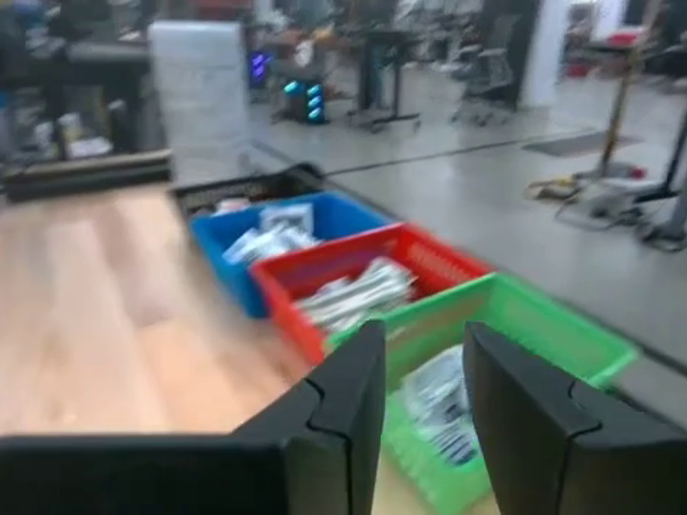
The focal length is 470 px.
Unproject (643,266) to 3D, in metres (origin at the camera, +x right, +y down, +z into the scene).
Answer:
(1.518, 0.047, 2.219)

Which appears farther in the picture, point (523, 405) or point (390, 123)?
point (390, 123)

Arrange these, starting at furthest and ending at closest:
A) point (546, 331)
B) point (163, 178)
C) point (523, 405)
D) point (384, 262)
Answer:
point (163, 178)
point (384, 262)
point (546, 331)
point (523, 405)

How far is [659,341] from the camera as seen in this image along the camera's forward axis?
1681 mm

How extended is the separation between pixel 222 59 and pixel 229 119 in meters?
0.073

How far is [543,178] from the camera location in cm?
349.1

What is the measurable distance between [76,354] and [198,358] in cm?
9.0

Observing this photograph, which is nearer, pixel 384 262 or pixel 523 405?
pixel 523 405

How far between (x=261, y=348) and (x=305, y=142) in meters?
4.279

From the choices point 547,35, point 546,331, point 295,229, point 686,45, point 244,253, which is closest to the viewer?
point 546,331

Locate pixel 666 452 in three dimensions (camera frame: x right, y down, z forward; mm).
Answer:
(29, 18, 39)

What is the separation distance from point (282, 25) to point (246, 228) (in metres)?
5.293

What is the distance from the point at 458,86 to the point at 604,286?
3.922 metres

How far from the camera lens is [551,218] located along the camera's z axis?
277.9 cm

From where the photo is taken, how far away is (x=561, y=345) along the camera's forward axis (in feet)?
0.964

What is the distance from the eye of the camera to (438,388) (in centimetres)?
28.2

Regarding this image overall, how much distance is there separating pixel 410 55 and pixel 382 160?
2.115 m

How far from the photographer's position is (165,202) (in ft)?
2.087

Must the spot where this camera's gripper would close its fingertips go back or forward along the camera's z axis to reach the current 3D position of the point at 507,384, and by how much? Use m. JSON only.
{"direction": "back", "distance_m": 0.032}

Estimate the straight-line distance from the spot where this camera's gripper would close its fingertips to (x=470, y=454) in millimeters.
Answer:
174

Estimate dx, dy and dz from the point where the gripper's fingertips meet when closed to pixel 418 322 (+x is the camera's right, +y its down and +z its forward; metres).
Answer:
(0.031, 0.024, 0.197)

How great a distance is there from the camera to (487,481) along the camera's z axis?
0.216 m

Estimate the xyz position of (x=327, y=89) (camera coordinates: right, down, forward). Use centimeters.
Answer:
(-17.5, -190.0, 527.4)

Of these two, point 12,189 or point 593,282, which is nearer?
point 12,189

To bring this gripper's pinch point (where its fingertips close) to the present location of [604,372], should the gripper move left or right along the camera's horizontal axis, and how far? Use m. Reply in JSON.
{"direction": "right", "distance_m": 0.127}

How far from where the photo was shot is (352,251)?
39.8 cm

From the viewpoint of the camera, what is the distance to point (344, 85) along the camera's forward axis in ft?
17.510
